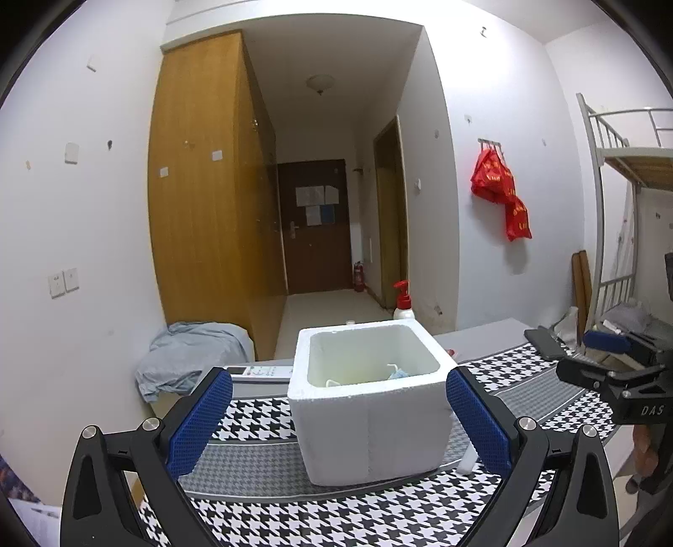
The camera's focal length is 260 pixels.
What's the z-distance of pixel <526, 410> from the camera? I need it in millimeters. Reply in plain English. Answer: Roughly 334 mm from the viewpoint.
Pixel <262, 307> closer than pixel <319, 391>? Answer: nope
Need the farther of pixel <140, 179> and pixel <475, 414> from the camera. Reply in plain English. Answer: Pixel <140, 179>, I'd say.
Camera distance of pixel <222, 224>? I need it in millimeters. Reply in plain English. Answer: I'd estimate 1310 mm.
